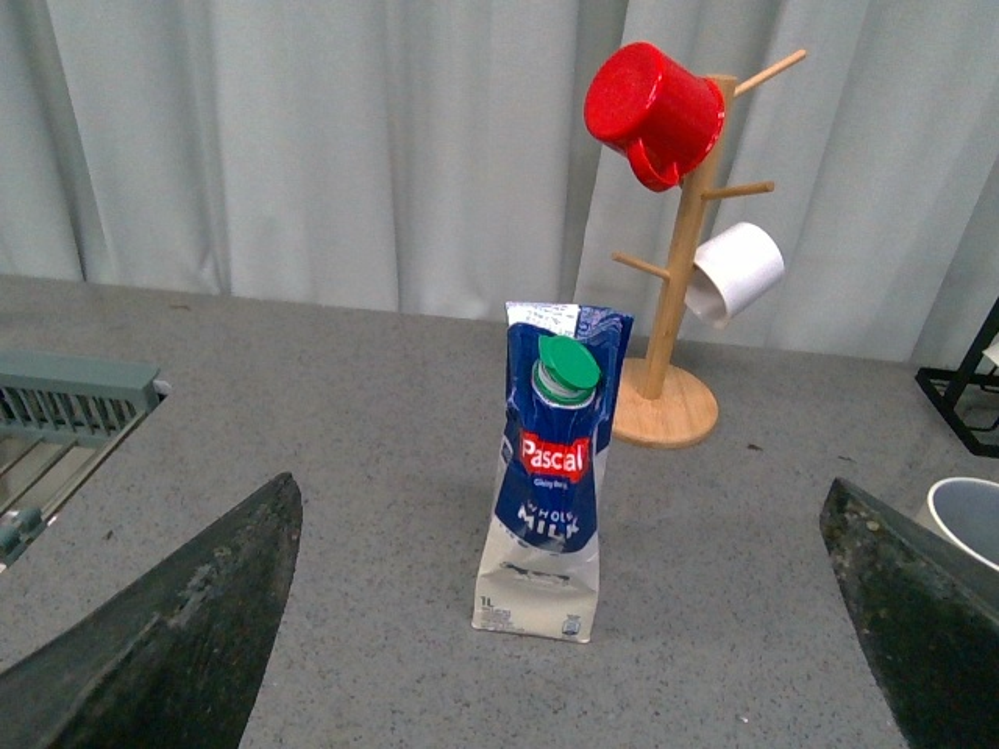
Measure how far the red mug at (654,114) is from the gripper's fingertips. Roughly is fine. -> Around 36 cm
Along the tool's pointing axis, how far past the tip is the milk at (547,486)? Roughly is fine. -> Around 15 cm
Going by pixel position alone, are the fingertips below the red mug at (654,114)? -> Yes
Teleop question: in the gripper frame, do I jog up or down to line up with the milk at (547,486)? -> Down
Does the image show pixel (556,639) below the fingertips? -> Yes
